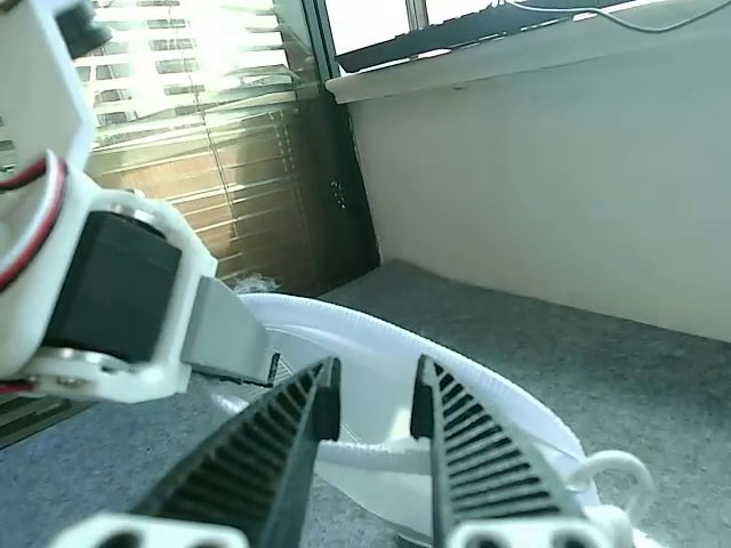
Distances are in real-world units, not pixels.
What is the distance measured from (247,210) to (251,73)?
0.577ft

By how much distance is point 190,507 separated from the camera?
80mm

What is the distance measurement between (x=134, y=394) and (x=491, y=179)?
0.48 metres

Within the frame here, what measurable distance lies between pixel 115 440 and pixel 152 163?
1.064 feet

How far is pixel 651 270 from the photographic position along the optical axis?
461mm

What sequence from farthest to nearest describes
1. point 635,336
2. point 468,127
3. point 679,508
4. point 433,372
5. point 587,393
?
point 468,127, point 635,336, point 587,393, point 679,508, point 433,372

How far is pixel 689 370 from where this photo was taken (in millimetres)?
411

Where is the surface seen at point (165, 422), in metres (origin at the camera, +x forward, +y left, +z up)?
(0.498, 0.206, -0.143)

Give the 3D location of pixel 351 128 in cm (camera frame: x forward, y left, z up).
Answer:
(72.5, 3.9, 20.7)

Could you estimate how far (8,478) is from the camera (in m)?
0.47

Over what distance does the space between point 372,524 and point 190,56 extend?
0.56 meters

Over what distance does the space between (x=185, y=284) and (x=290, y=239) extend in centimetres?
58.9

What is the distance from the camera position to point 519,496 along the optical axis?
82 mm

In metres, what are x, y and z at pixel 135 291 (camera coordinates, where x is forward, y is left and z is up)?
(0.136, 0.064, -0.004)

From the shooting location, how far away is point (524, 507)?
8.0 cm

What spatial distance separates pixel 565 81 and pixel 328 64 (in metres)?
0.35

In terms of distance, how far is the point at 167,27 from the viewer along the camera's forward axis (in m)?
0.60

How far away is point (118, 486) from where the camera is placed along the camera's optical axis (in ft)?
1.38

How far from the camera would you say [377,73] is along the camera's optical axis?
0.59 metres

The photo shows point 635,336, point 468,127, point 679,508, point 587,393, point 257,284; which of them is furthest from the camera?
point 257,284

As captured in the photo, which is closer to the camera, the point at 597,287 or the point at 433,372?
the point at 433,372

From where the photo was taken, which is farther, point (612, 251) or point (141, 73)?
point (141, 73)

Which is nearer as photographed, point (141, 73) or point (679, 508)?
point (679, 508)
